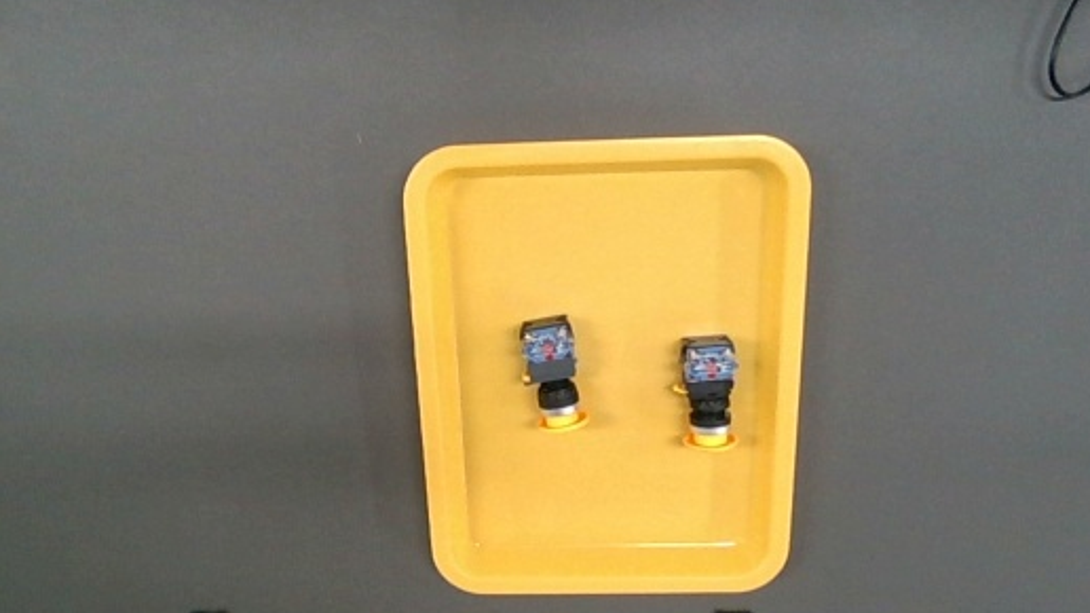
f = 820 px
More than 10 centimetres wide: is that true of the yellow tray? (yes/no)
Yes

